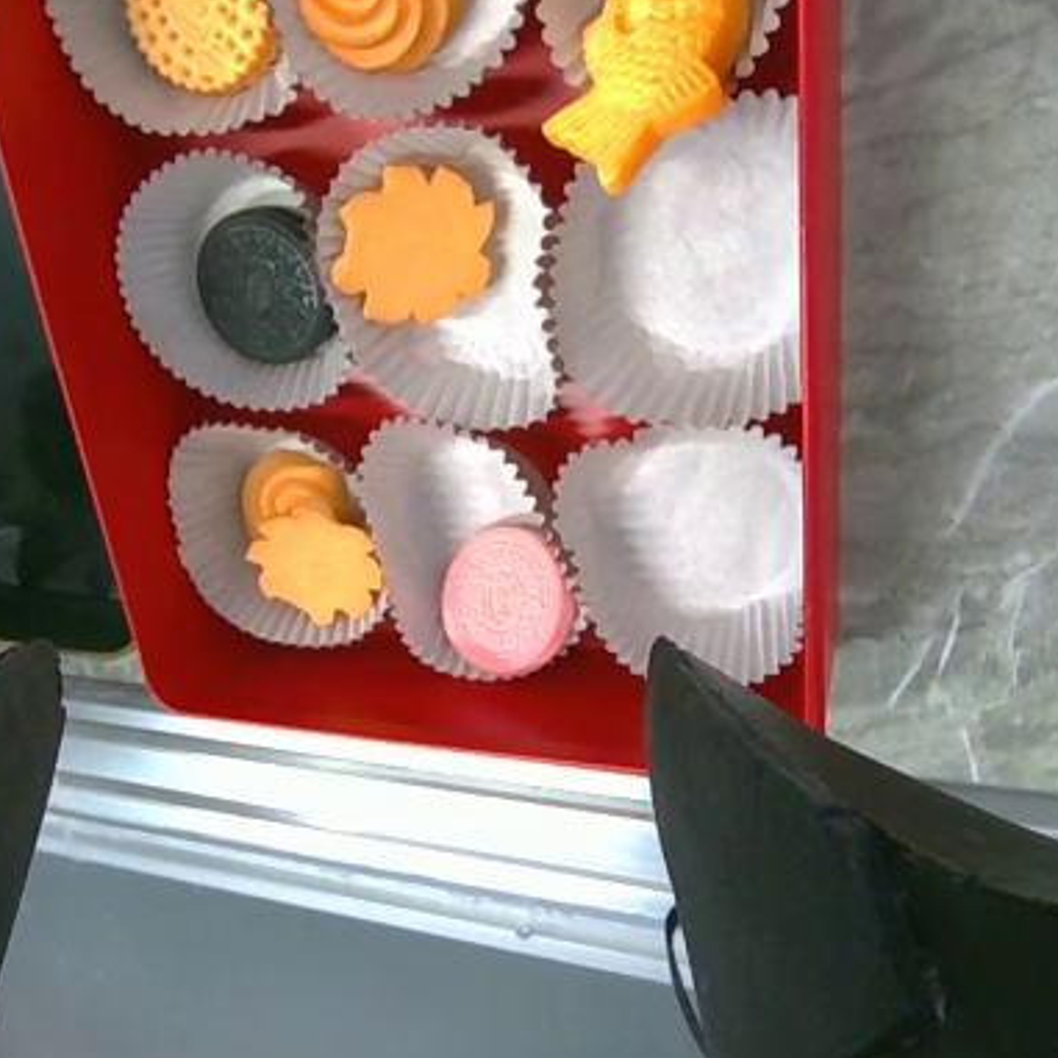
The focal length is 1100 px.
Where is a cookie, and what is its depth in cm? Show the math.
Position in the image: (417, 245)
Opposite edges: (413, 165), (413, 320)
Apparent size = 320 − 165 = 155 px
Real size ≈ 4.1 cm
Distance from the camera = focal length × real size ÷ apparent size = 1100 × 4.1 ÷ 155 = 29.1 cm
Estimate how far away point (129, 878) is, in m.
0.49
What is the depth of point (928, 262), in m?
0.26
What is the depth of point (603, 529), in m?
0.31
